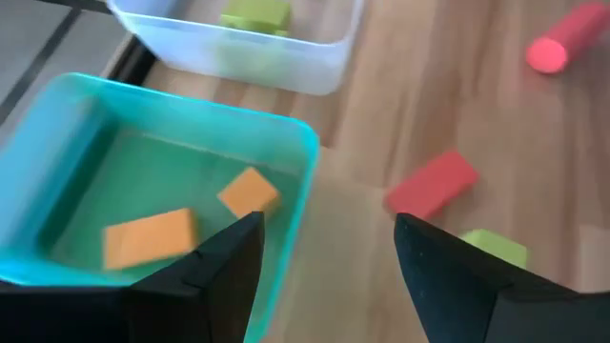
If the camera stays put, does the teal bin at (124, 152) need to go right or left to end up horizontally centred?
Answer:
right
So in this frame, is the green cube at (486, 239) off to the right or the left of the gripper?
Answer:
right
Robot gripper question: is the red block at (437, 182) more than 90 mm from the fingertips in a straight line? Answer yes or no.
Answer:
yes
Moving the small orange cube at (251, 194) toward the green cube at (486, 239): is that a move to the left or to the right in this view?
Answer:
right
